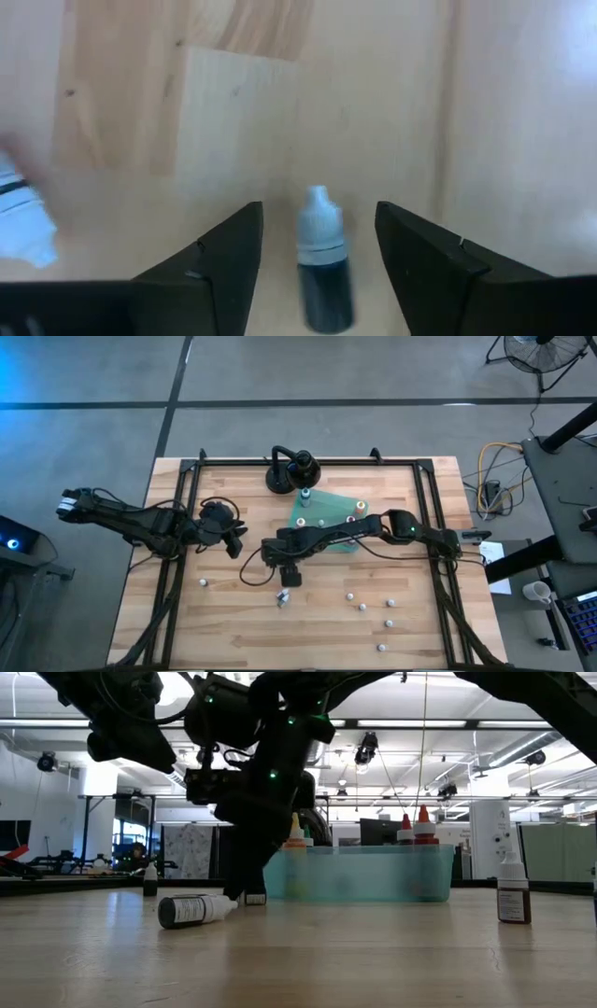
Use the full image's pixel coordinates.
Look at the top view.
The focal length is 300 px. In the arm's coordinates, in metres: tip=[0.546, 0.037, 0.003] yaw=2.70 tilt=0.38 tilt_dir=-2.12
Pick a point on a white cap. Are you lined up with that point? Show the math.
White cap: at (321, 261)
Going straight down, the gripper lands at: (326, 218)
Gap right in the image ≈ -0.003 m
Gap up in the image ≈ -0.012 m
Image right, in the arm's axes = (cos(yaw), sin(yaw)) = (cos(2.70), sin(2.70)) = (-0.904, 0.427)
Image up, in the arm's axes = (-sin(yaw), cos(yaw)) = (-0.427, -0.904)
Move = gap right × image right + gap up × image up = -0.003 × (-0.904, 0.427) + (-0.012) × (-0.427, -0.904) = (0.008, 0.010) m
Goal = tip + move = (0.546, 0.037) + (0.008, 0.010) = (0.554, 0.047) m
Distance to move = √(0.008² + 0.010²) = 0.013 m
Lined up (within 0.02 m)? 0.013 < 0.02, so yes
